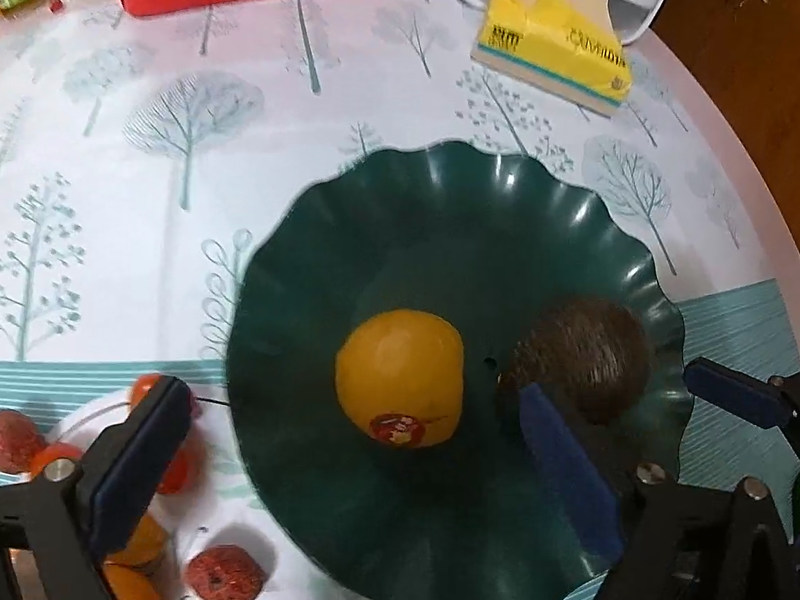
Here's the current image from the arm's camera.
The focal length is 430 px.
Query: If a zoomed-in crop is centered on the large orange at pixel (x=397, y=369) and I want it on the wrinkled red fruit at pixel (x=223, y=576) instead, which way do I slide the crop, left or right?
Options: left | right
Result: left
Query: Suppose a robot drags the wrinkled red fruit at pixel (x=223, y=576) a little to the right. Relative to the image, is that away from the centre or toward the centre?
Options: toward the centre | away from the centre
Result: toward the centre
